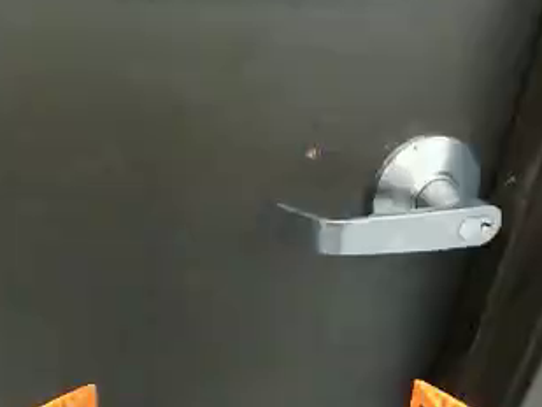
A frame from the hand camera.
Q: At which pixel can you see a door, and how far away, in cm? (Use "none" if it's out of view.)
A: column 107, row 228, 29.0 centimetres
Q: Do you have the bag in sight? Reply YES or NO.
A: NO.
Q: Locate a metal lever handle with one point. (Use "none" if it's out of view.)
A: column 390, row 232
